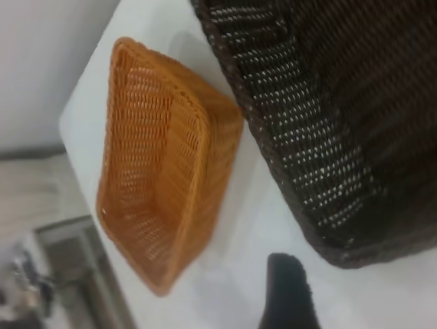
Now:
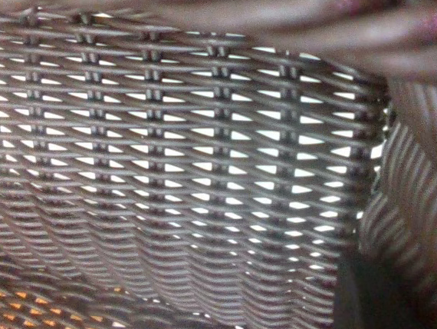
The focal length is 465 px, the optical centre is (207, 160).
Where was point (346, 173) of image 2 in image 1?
out of view
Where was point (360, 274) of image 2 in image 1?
on the gripper
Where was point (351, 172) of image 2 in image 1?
out of view
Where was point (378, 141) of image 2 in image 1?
out of view
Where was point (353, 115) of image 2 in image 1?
out of view
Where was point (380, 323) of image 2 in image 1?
on the gripper
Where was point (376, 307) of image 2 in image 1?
on the gripper
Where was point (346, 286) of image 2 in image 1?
on the gripper
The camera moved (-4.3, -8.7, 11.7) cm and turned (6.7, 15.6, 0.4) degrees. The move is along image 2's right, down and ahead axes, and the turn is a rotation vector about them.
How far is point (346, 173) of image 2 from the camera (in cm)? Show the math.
In image 1: out of view, so can't triangulate
Estimated depth ≈ 14.8 cm
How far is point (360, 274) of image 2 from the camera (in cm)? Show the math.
In image 1: it moves with the camera, so can't triangulate
Estimated depth ≈ 10.9 cm
